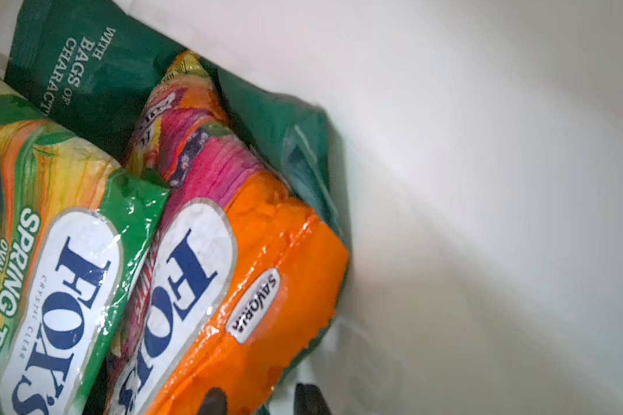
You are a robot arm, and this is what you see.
As pictured, is the yellow-green packet seen at (14,232) to the right or the left of the gripper fingers?

left

Which lateral direction should the dark green packet seen at (83,64) be displaced in so that it is horizontally centred in the frame, the camera remaining stationary?

right

On screen, relative to the yellow-green packet seen at (14,232), is the dark green packet seen at (83,64) up or down?

up

